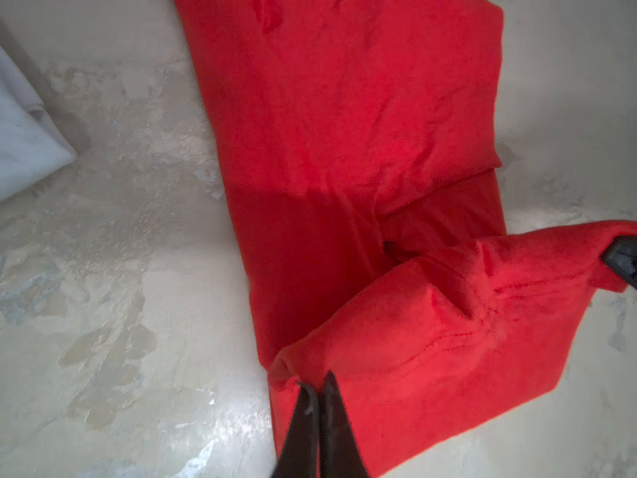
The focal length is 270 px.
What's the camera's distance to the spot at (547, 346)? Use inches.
7.6

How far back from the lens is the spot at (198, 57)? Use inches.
6.5

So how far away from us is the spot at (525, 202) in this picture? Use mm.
255

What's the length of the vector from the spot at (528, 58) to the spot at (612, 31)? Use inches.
5.5

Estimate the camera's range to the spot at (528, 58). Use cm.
25.8

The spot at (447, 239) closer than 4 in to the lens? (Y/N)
N.

